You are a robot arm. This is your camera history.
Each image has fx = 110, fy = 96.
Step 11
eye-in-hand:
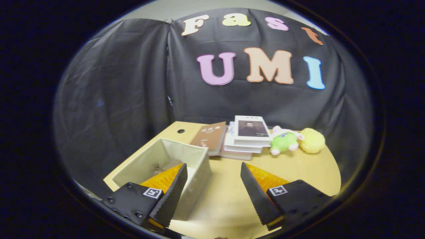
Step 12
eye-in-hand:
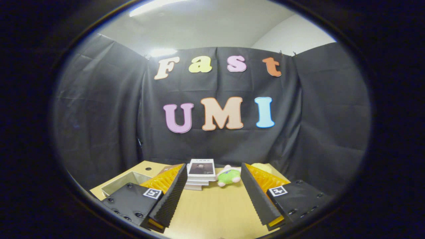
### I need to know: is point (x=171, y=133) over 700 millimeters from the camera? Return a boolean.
True

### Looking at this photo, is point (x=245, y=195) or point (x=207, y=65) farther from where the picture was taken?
Point (x=207, y=65).

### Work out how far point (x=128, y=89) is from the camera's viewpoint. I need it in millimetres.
Approx. 787 millimeters.

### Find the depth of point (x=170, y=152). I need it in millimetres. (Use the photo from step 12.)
Approx. 984 millimeters.

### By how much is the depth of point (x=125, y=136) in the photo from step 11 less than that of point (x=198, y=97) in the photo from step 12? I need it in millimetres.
366 millimeters.

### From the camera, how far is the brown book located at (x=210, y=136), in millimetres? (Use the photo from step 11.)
Approx. 529 millimeters.

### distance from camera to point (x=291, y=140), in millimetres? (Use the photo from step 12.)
Approx. 877 millimeters.

